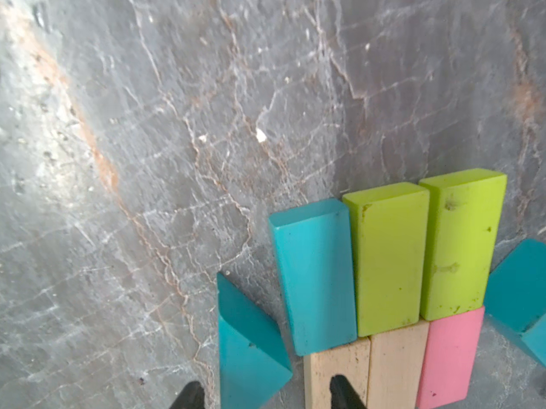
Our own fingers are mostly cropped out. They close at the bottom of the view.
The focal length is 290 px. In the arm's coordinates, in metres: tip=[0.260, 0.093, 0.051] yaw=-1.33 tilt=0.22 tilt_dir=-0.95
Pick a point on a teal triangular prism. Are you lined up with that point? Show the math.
Teal triangular prism: at (246, 348)
Spot straight below the gripper: (258, 373)
Offset right in the picture ≈ -0.004 m
Offset up in the picture ≈ 0.011 m
Picture right, in the arm's axes = (cos(yaw), sin(yaw)) = (cos(-1.33), sin(-1.33)) = (0.238, -0.971)
Picture up, in the arm's axes = (-sin(yaw), cos(yaw)) = (0.971, 0.238)
Move = offset right × picture right + offset up × picture up = -0.004 × (0.238, -0.971) + 0.011 × (0.971, 0.238) = (0.010, 0.007) m
New position = tip + move = (0.260, 0.093) + (0.010, 0.007) = (0.270, 0.100) m
Length of the move = √(0.010² + 0.007²) = 0.012 m
Lined up (within 0.02 m)? 0.012 < 0.02, so yes
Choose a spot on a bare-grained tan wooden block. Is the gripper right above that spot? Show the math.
Bare-grained tan wooden block: at (396, 370)
Spot straight below the gripper: (258, 373)
Offset right in the picture ≈ 0.073 m
Offset up in the picture ≈ -0.026 m
Picture right, in the arm's axes = (cos(yaw), sin(yaw)) = (cos(-1.33), sin(-1.33)) = (0.238, -0.971)
Picture up, in the arm's axes = (-sin(yaw), cos(yaw)) = (0.971, 0.238)
Move = offset right × picture right + offset up × picture up = 0.073 × (0.238, -0.971) + (-0.026) × (0.971, 0.238) = (-0.008, -0.077) m
New position = tip + move = (0.260, 0.093) + (-0.008, -0.077) = (0.252, 0.016) m
Length of the move = √((-0.008)² + (-0.077)²) = 0.077 m
Lined up (within 0.02 m)? 0.077 ≥ 0.02, so no
